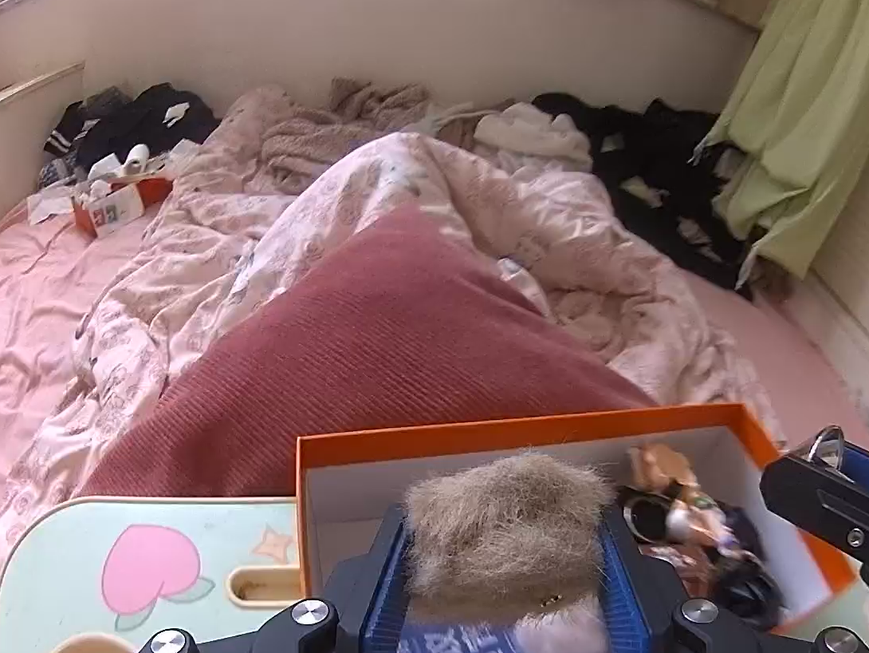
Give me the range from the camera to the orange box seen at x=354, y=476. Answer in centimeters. Approx. 21.1 cm.
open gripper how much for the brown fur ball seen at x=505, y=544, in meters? Approx. 0.042 m.
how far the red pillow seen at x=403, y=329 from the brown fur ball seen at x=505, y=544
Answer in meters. Approx. 0.201 m.
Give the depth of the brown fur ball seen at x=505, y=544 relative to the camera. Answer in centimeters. Approx. 10.5 cm.
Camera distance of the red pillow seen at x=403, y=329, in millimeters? Approx. 284 mm.
